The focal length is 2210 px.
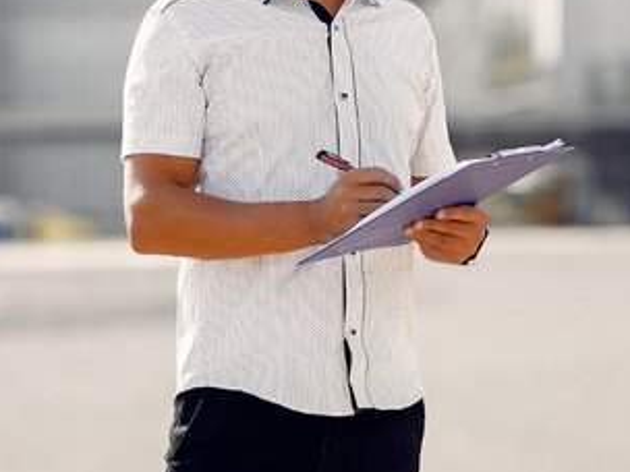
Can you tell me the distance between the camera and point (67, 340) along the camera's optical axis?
637 inches

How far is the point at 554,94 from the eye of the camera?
52862mm

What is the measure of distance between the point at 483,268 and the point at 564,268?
2.51ft

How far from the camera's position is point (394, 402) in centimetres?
354

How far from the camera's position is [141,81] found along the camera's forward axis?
347 centimetres

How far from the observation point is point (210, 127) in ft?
11.5

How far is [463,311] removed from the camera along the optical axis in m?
17.3

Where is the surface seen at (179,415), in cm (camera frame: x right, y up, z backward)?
(-21, -28, -354)

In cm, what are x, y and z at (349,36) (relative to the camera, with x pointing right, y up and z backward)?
(5, 32, -358)

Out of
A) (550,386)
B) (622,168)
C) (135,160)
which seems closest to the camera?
(135,160)

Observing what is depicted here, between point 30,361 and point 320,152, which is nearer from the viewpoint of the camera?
point 320,152

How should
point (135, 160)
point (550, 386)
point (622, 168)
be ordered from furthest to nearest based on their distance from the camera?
point (622, 168)
point (550, 386)
point (135, 160)

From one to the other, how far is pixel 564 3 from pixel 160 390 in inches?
1550

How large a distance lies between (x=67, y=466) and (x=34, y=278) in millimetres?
8964

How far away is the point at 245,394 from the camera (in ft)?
11.4

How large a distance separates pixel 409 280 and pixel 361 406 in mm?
257

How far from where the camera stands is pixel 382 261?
3547 mm

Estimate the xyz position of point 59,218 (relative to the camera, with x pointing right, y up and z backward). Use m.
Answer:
(-4.96, 0.35, -43.62)

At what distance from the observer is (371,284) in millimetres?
3532

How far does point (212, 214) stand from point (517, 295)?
15122 millimetres

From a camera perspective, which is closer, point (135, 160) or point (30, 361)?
point (135, 160)

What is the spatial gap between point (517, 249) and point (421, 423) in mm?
18155
